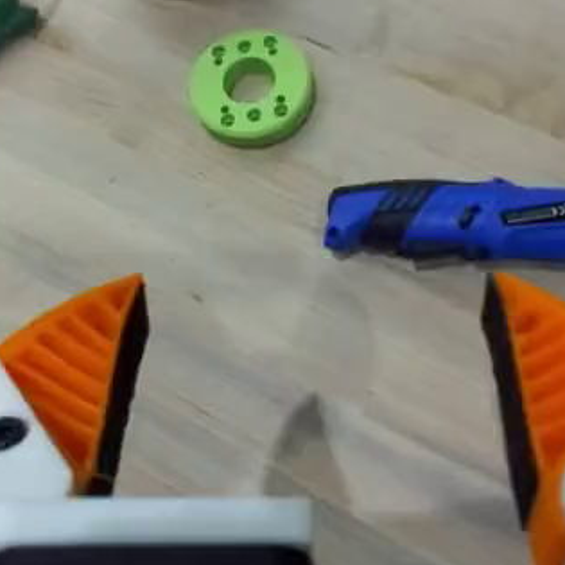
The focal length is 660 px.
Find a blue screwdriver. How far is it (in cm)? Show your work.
Pixel: (413, 219)
Edge pixels: (512, 258), (513, 185)
Size in the image = sqrt((513 - 512)^2 + (258 - 185)^2) = 73 px
True size: about 4.5 cm
Distance from the camera = focal length * true size / size in the image = 660 * 4.5 / 73 = 40.7 cm
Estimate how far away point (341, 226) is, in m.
0.411
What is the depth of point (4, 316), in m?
0.458
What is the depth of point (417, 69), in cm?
47.8
